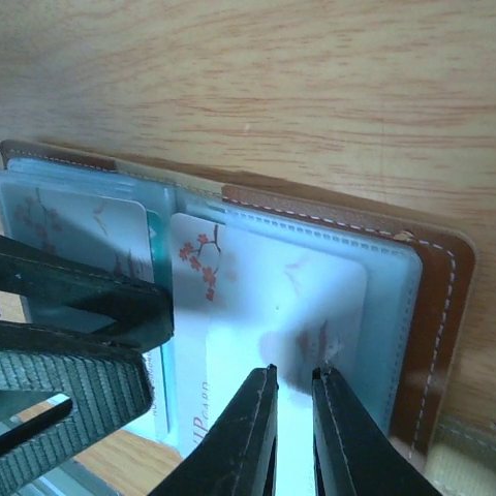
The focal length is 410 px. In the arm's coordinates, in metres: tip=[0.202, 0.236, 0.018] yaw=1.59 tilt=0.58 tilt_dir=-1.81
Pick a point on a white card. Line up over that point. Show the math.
White card: pixel (259, 300)
Where the gripper would land: (301, 382)
Gap right in the image ≈ -0.012 m
Gap up in the image ≈ 0.019 m
Image right, in the arm's axes = (cos(yaw), sin(yaw)) = (cos(1.59), sin(1.59)) = (-0.019, 1.000)
Image up, in the arm's axes = (-sin(yaw), cos(yaw)) = (-1.000, -0.019)
Move = gap right * image right + gap up * image up = -0.012 * (-0.019, 1.000) + 0.019 * (-1.000, -0.019) = (-0.019, -0.012) m
Target = tip + move = (0.202, 0.236) + (-0.019, -0.012) = (0.183, 0.224) m
Distance to move = sqrt((-0.019)^2 + (-0.012)^2) = 0.022 m
Already lined up (within 0.02 m)? 0.022 >= 0.02, so no
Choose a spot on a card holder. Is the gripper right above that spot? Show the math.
Card holder: pixel (445, 253)
Where the gripper would land: (301, 382)
Gap right in the image ≈ 0.028 m
Gap up in the image ≈ 0.036 m
Image right, in the arm's axes = (cos(yaw), sin(yaw)) = (cos(1.59), sin(1.59)) = (-0.019, 1.000)
Image up, in the arm's axes = (-sin(yaw), cos(yaw)) = (-1.000, -0.019)
Move = gap right * image right + gap up * image up = 0.028 * (-0.019, 1.000) + 0.036 * (-1.000, -0.019) = (-0.037, 0.027) m
Target = tip + move = (0.202, 0.236) + (-0.037, 0.027) = (0.165, 0.263) m
Distance to move = sqrt((-0.037)^2 + 0.027^2) = 0.046 m
Lined up (within 0.02 m)? 0.046 >= 0.02, so no
